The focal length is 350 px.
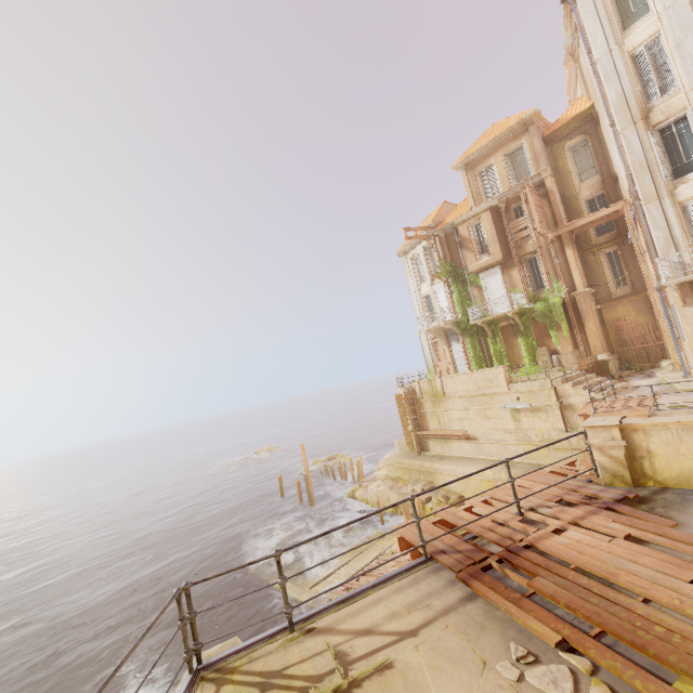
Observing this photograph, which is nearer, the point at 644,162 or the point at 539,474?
the point at 539,474

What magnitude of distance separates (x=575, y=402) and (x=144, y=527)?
141ft

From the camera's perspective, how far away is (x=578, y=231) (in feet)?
74.7

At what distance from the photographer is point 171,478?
6700 centimetres

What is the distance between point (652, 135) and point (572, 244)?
7015 millimetres

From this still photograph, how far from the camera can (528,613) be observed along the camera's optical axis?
12.4ft

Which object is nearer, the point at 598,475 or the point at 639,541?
the point at 639,541

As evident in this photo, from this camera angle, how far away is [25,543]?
4325 centimetres

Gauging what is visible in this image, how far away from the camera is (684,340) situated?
1593 cm

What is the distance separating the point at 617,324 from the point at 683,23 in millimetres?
14589

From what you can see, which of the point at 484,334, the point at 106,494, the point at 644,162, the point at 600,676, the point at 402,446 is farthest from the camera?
the point at 106,494

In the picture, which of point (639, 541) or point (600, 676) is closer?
point (600, 676)

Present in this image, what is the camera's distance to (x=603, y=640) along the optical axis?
339 cm

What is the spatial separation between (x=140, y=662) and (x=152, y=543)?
61.2 feet

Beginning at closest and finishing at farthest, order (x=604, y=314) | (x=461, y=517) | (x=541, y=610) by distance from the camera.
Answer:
(x=541, y=610)
(x=461, y=517)
(x=604, y=314)

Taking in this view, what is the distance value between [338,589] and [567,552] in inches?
604

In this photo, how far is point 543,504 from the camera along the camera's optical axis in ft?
20.2

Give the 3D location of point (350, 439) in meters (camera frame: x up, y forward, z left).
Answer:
(-17.30, 64.75, -0.71)

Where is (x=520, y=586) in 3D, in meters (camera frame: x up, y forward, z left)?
(-3.05, 4.40, -2.21)

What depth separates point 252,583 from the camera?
20.8m

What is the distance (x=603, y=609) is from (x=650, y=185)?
1998 cm

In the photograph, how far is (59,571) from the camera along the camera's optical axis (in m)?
30.8

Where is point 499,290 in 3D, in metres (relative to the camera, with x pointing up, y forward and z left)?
(4.17, 25.94, -11.47)
